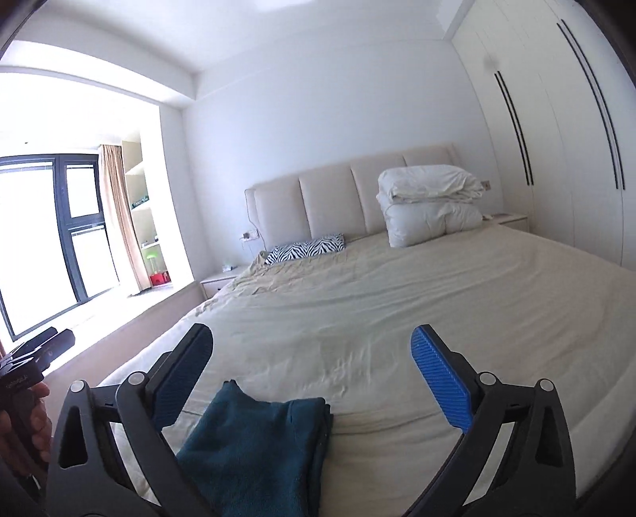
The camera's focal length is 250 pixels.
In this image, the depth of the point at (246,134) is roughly 2.12 metres.
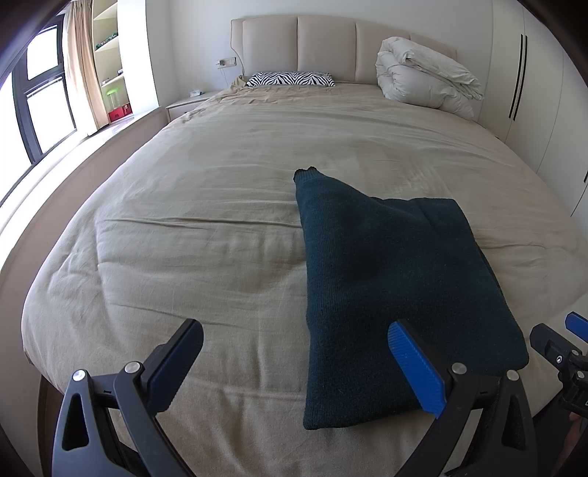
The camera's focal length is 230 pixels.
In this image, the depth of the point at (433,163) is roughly 0.43 metres.
